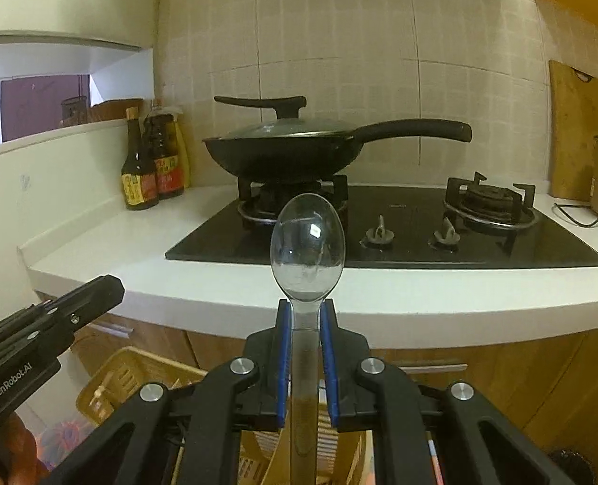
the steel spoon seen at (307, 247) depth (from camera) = 0.130 meters
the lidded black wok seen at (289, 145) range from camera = 0.412 meters
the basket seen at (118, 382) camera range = 0.174 meters
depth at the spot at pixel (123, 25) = 0.560 meters
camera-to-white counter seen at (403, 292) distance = 0.300 meters
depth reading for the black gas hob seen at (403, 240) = 0.409 meters
